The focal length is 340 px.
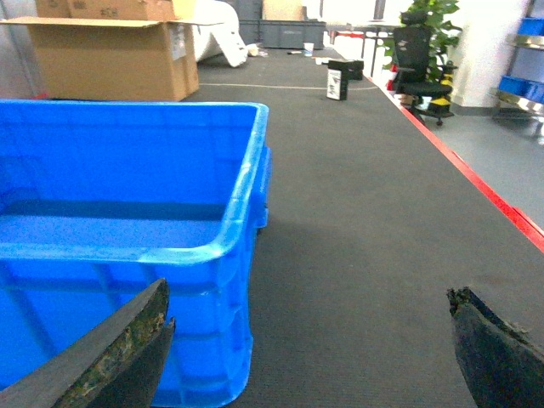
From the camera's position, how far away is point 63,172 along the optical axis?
0.512 meters

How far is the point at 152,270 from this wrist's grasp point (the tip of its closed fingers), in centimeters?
12.2

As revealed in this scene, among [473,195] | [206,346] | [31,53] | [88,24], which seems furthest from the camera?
[31,53]

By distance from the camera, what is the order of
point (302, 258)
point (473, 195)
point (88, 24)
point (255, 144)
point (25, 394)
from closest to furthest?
1. point (25, 394)
2. point (255, 144)
3. point (302, 258)
4. point (473, 195)
5. point (88, 24)

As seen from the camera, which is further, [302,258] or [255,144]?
[302,258]

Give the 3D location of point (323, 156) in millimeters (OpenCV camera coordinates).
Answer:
(101, -122, 779)

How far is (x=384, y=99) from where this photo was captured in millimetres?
1222

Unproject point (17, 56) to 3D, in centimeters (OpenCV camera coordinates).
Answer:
(-89.8, -52.7, 116.3)

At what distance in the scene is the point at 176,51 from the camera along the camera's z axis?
1.105m

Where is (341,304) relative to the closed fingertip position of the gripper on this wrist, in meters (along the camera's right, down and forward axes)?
(0.060, 0.083, 0.278)

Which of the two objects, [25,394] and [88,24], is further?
[88,24]

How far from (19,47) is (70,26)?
11.02 inches

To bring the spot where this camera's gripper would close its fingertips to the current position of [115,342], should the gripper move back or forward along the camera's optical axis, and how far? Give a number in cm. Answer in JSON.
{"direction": "back", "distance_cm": 3.0}

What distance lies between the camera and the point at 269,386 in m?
0.297

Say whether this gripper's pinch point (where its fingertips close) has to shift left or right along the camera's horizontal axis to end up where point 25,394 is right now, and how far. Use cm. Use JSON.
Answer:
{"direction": "left", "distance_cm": 5.4}

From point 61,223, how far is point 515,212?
28.11 inches

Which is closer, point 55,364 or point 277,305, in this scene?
point 55,364

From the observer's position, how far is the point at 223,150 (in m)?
0.473

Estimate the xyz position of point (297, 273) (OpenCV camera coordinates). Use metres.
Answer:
(0.022, 0.079, 0.424)

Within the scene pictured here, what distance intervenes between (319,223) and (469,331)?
1.429 feet

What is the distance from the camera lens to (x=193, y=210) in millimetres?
514

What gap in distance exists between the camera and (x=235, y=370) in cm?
26.3

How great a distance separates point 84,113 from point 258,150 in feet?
0.943

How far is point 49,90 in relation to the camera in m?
1.160

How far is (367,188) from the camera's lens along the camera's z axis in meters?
0.640

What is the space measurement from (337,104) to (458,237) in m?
0.789

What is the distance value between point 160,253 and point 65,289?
0.227 ft
